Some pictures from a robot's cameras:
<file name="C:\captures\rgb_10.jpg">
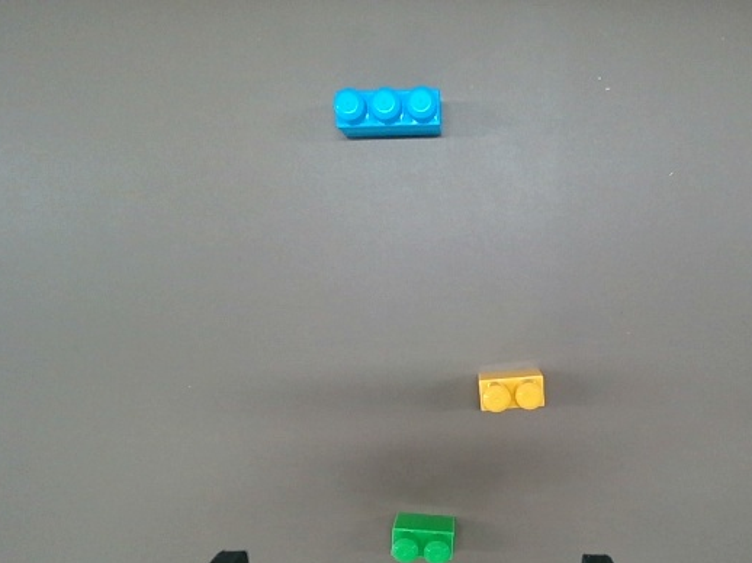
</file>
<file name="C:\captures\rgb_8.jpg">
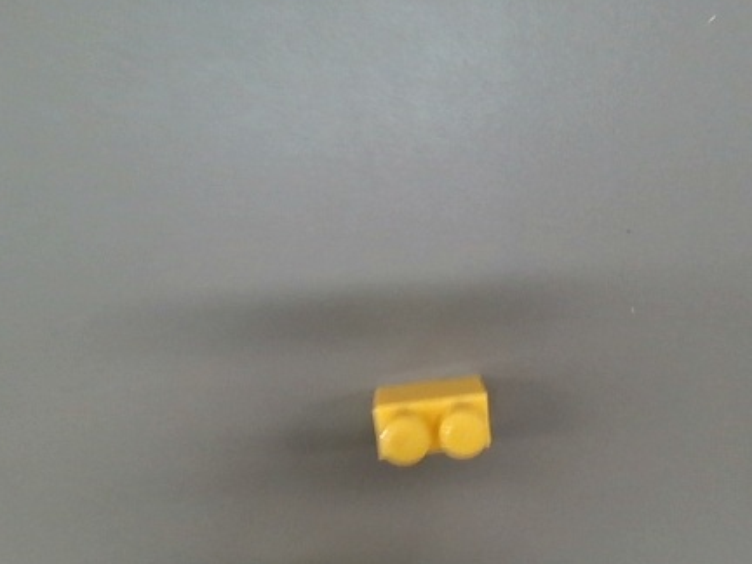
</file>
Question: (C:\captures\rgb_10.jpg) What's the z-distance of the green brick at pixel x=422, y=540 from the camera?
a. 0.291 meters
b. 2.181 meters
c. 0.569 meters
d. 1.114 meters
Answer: c. 0.569 meters

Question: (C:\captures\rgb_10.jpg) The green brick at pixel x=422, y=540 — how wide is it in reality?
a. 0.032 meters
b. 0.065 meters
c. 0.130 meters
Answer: b. 0.065 meters

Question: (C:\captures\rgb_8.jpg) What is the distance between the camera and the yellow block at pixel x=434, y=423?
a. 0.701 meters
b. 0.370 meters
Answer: b. 0.370 meters

